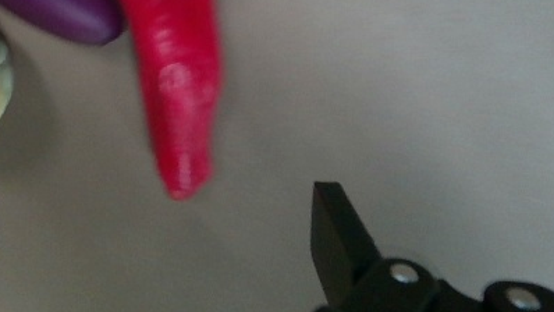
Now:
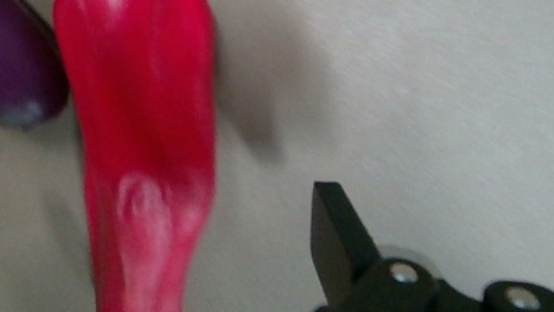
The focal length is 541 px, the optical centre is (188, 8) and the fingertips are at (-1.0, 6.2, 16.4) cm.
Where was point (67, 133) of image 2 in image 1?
[124, 49]
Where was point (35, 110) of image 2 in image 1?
[105, 34]
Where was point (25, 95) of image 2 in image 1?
[99, 25]
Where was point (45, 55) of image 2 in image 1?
[108, 1]
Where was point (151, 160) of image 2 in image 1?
[179, 57]
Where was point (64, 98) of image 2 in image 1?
[121, 27]
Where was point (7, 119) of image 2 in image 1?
[88, 41]
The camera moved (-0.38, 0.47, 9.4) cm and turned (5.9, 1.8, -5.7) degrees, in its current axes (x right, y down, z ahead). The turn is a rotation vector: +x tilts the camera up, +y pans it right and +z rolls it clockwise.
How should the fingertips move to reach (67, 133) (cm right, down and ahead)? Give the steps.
Match in image 1: (124, 49)
Lens distortion: small
Without the rotation = (124, 49) rotated by (-5.9, -1.8, 5.7) degrees = (99, 98)
Disparity in y = 98 - 133 = -35 px
Pixels from centre = 98 - 8 = 90 px
Depth = (focal length * move down - pixels from centre * move ahead) / disparity = (541 * 0.47 - 90 * 9.4) / (-35) = (254.27 - 846) / (-35) = -591.73 / (-35) = 16.9 cm
Right of the camera = (x - centre x) * depth / focal length = (67 - 188) * 16.9 / 541 = -3.8 cm
Down from the camera = (y - centre y) * depth / focal length = (133 - 8) * 16.9 / 541 = 3.9 cm
From the fingertips = (right, down, depth) - fingertips = (-3.8, 3.9, 16.9) - (-1.0, 6.2, 16.4) = (-2.8, -2.3, 0.5) cm
Would closing now pinch that exact spot? no
